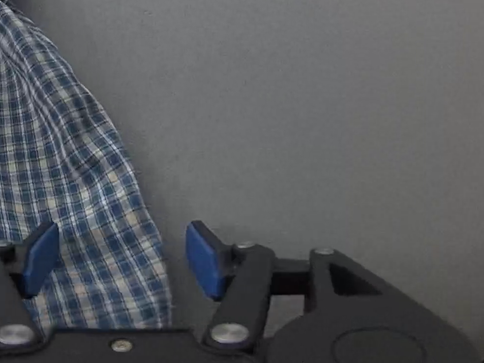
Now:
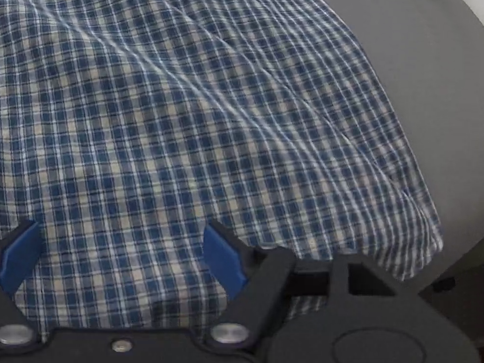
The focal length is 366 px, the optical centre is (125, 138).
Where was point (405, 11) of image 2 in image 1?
[373, 7]
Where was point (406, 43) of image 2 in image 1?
[356, 70]
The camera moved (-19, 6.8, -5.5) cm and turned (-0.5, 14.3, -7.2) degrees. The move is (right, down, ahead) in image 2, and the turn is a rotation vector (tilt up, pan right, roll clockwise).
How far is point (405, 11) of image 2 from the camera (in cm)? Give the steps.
Match in image 1: (373, 7)
Lens distortion: too large to triangulate
Estimated depth: about 32.3 cm
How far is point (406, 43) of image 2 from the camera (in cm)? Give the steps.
Match in image 1: (356, 70)
Lens distortion: too large to triangulate
Estimated depth: about 28.7 cm
